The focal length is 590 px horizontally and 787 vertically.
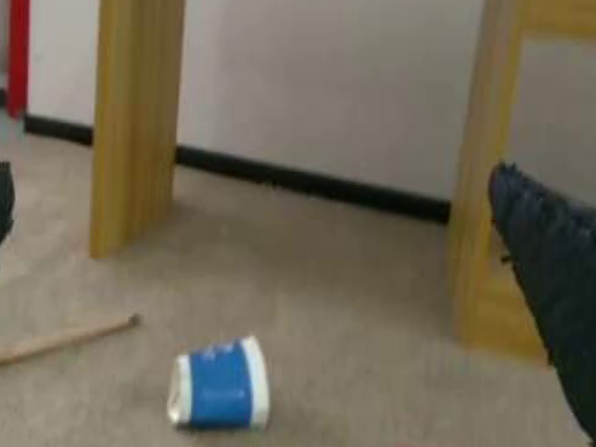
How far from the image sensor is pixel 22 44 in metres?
1.860

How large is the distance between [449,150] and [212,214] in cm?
64.0

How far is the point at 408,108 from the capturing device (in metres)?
1.599

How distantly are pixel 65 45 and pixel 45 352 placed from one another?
3.600ft

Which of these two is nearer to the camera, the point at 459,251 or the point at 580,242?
the point at 580,242

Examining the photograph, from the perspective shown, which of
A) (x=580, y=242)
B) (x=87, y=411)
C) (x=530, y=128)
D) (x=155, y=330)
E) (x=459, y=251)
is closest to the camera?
(x=580, y=242)

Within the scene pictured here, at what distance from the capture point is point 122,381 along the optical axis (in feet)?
2.555

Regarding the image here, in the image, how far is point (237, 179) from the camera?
1.675m

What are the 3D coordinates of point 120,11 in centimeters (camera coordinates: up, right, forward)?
(28.4, -31.6, 100.6)

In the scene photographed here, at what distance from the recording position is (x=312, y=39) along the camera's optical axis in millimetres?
1601

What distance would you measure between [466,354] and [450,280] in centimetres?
21.6

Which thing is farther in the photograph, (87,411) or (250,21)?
(250,21)

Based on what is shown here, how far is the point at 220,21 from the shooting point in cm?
161.9

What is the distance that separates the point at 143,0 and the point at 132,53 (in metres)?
0.084

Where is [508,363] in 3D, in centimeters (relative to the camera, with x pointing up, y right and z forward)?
(-16.8, 33.4, 102.3)

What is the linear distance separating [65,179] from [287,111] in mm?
612

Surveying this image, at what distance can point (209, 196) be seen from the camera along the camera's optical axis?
59.54 inches

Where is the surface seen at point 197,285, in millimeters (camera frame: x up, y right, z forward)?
(-84, -184, 1062)

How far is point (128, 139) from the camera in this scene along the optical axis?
1.134 m

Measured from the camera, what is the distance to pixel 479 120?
113.5 cm

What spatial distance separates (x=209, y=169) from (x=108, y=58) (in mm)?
698

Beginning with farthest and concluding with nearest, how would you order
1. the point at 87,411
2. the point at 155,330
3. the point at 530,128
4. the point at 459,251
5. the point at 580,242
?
1. the point at 530,128
2. the point at 459,251
3. the point at 155,330
4. the point at 87,411
5. the point at 580,242

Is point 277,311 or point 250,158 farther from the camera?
point 250,158
